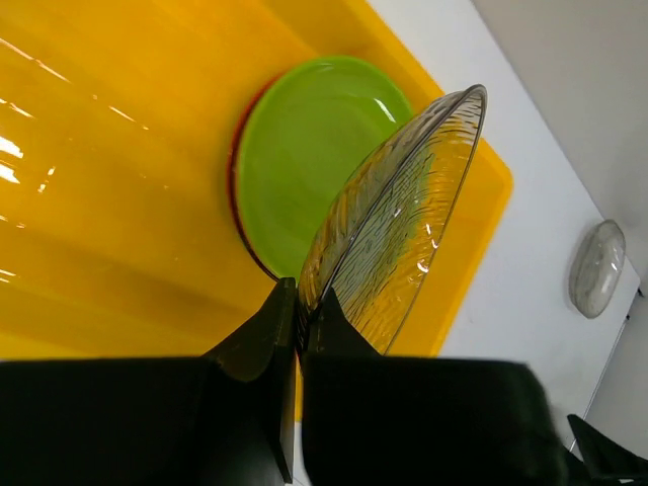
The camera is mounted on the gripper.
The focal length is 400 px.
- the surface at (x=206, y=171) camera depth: 9.9in
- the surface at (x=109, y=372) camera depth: 1.3in
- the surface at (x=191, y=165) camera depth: 9.7in
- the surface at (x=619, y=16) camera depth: 12.0in
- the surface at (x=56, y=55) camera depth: 7.8in
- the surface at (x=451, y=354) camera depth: 17.5in
